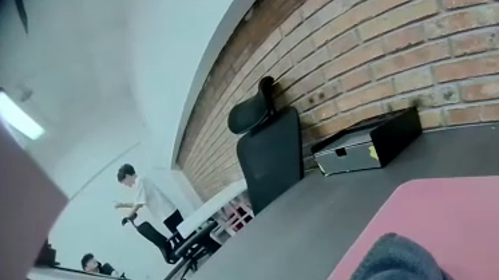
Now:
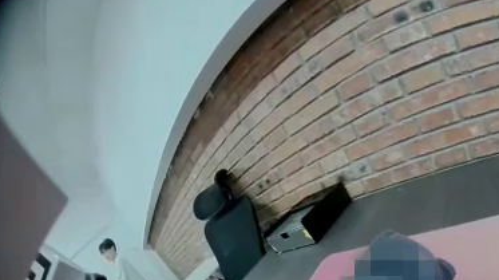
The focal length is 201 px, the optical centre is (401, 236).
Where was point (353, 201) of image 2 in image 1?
[426, 133]
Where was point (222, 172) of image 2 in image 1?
[268, 80]
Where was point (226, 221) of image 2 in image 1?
[264, 138]
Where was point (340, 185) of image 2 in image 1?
[413, 110]
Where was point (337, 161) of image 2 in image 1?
[417, 80]
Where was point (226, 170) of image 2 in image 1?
[273, 79]
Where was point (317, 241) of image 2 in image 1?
[384, 165]
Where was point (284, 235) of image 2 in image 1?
[339, 151]
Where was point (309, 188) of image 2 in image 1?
[372, 109]
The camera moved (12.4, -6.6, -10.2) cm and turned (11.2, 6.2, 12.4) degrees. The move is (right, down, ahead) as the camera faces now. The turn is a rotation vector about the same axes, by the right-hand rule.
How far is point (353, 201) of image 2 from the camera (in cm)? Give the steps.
Same point in image 1: (426, 133)
Lens distortion: too large to triangulate
Depth by eye ~ 71.0 cm
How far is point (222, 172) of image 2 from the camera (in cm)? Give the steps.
Same point in image 1: (268, 80)
Lens distortion: too large to triangulate
Depth by eye ~ 70.5 cm
